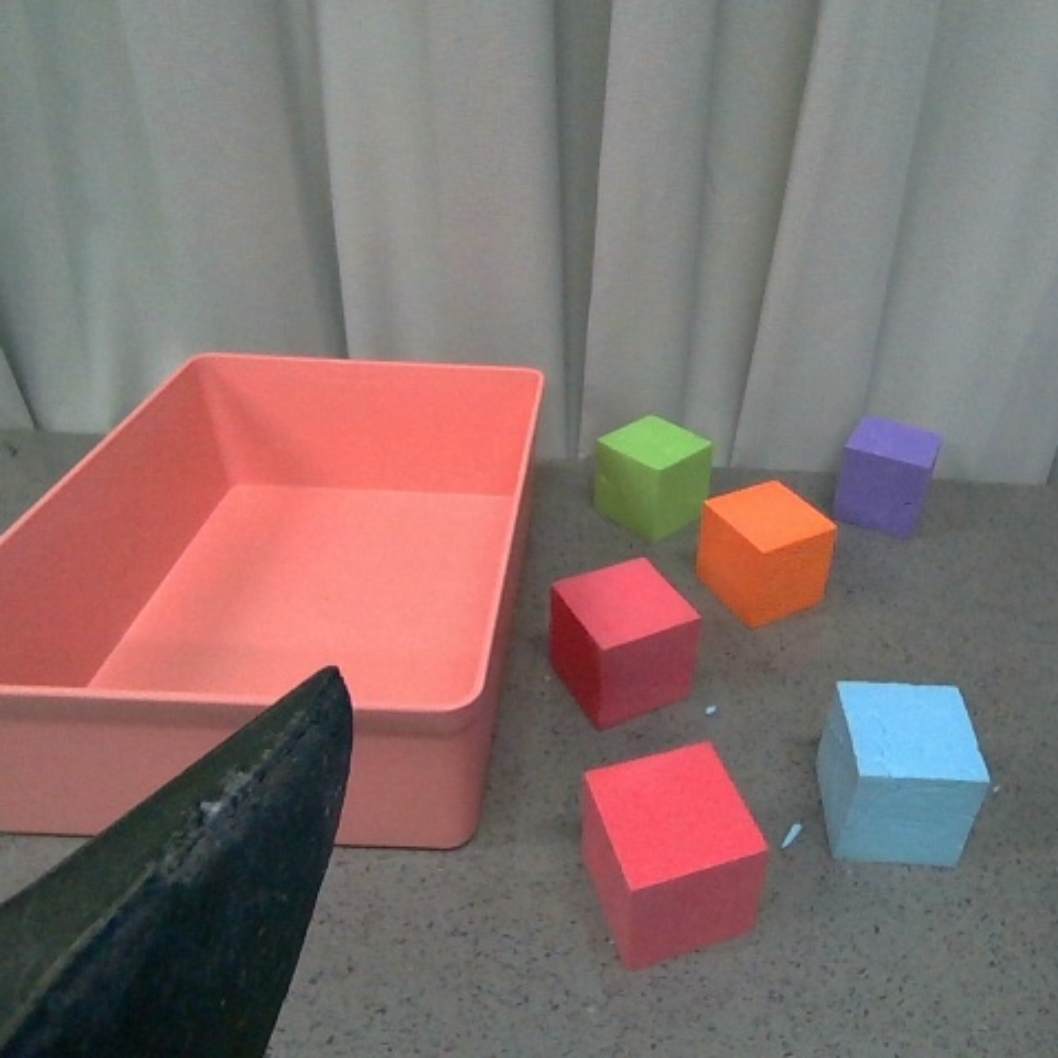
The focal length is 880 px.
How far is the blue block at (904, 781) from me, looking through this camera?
~38.5 cm.

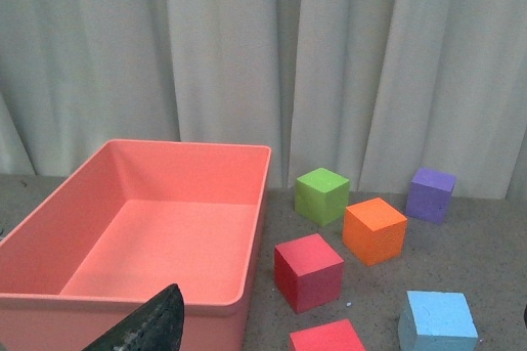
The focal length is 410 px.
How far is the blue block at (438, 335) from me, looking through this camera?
~38.4 cm.

